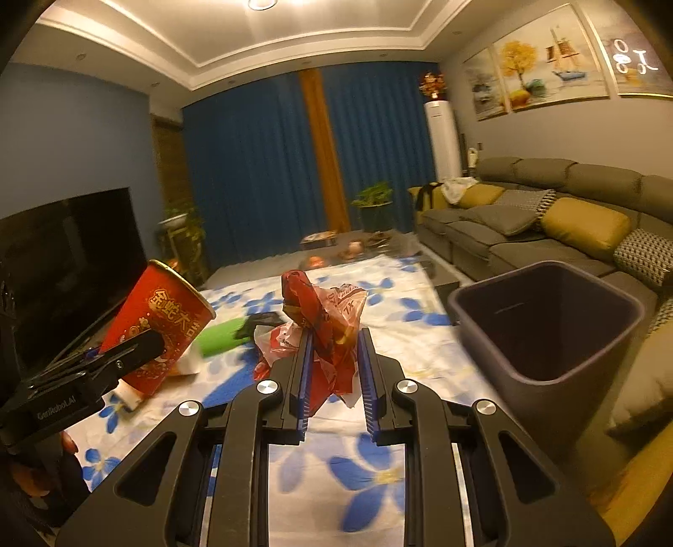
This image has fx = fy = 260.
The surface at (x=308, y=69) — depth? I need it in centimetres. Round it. About 261 centimetres from the camera.
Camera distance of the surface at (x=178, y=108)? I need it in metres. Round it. Estimated at 2.58 metres.
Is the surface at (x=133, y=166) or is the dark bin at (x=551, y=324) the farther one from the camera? The surface at (x=133, y=166), by depth.
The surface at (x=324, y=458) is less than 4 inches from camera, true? no
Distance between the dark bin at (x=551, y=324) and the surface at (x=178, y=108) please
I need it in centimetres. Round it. It comes to 417 centimetres.
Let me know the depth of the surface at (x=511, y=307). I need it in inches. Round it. Estimated at 14 inches.
